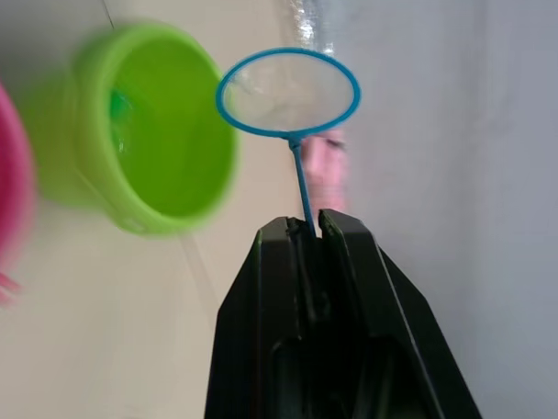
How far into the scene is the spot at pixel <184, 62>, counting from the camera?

approximately 8 in

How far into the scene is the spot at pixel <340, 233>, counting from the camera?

approximately 3 in

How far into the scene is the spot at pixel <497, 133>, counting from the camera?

approximately 21 in

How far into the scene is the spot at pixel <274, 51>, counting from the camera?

approximately 7 in

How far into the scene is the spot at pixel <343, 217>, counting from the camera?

approximately 3 in

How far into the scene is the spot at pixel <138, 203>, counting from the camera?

approximately 7 in

